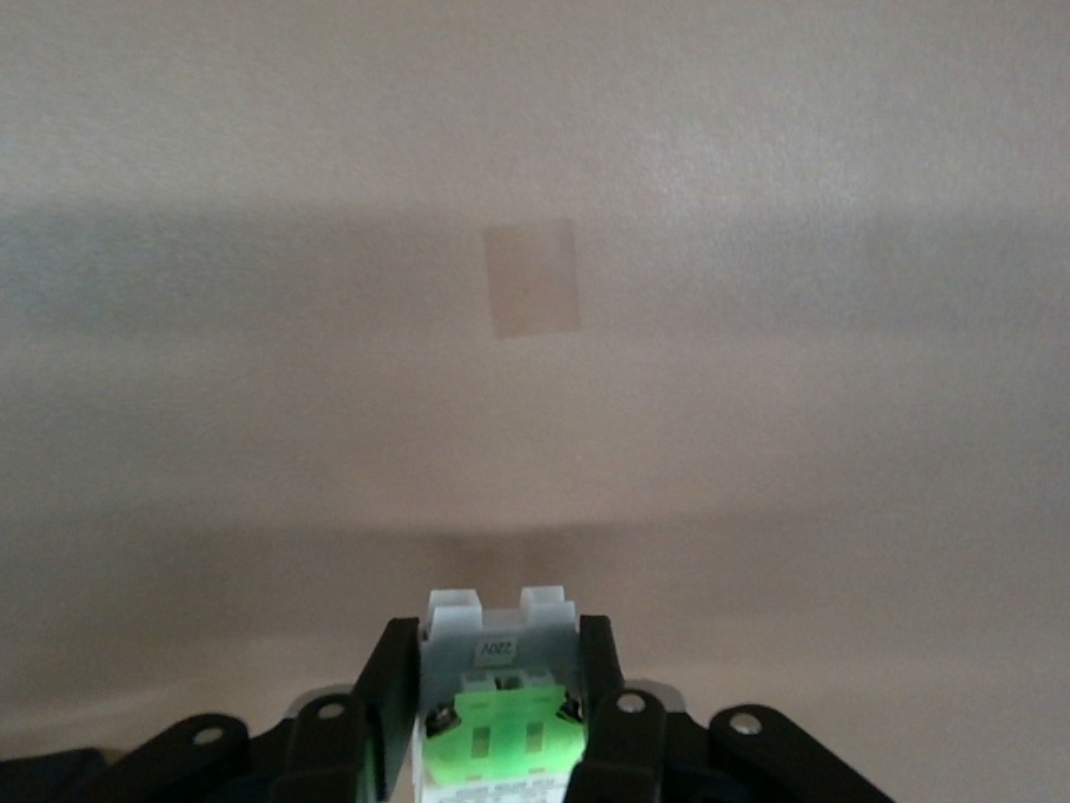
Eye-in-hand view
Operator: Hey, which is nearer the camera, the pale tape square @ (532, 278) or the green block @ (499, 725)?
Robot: the green block
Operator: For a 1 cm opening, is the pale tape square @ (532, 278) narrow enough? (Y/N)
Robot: N
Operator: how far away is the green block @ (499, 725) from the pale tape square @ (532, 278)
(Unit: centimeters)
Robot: 11.0 cm
